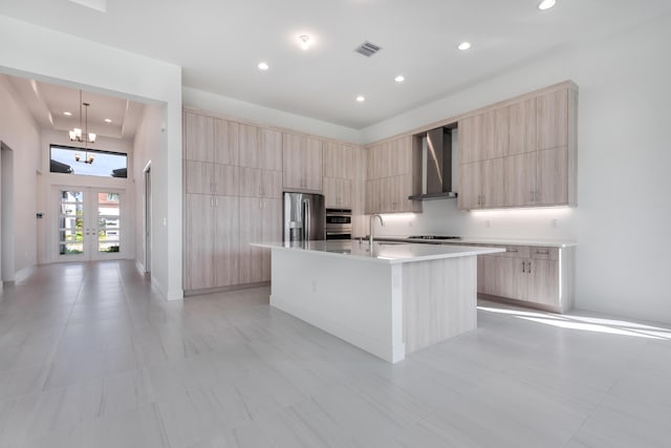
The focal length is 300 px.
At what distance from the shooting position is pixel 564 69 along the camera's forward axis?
390cm

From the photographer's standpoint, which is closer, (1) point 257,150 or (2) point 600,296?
(2) point 600,296

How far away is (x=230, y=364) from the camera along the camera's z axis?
7.40ft

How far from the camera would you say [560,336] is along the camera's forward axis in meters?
2.85

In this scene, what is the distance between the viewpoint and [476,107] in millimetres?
4836

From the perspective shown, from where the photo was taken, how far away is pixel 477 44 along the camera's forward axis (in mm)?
3664

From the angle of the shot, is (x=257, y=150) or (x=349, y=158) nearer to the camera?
(x=257, y=150)

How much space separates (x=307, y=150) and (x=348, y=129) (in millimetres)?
1810

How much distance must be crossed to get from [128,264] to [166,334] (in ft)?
20.9

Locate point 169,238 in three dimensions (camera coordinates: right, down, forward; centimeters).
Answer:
(-235, 21, 429)

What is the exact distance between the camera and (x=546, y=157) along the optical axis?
383cm

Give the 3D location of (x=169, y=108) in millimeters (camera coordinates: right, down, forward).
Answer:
(-2318, -1609, 4238)

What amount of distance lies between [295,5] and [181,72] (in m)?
2.32

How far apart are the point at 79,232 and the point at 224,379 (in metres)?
9.48

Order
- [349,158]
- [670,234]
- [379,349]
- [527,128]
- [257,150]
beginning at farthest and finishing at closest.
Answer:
1. [349,158]
2. [257,150]
3. [527,128]
4. [670,234]
5. [379,349]

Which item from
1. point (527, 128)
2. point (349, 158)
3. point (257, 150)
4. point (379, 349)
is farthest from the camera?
point (349, 158)

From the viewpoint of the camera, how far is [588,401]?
1.77 meters

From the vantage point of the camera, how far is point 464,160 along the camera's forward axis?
4.76 metres

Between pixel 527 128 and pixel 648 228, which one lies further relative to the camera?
pixel 527 128

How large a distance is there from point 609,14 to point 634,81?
0.83 m

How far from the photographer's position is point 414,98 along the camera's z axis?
209 inches

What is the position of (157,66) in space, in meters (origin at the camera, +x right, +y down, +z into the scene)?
(-2.40, -2.13, 4.11)

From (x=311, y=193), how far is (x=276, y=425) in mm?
4567
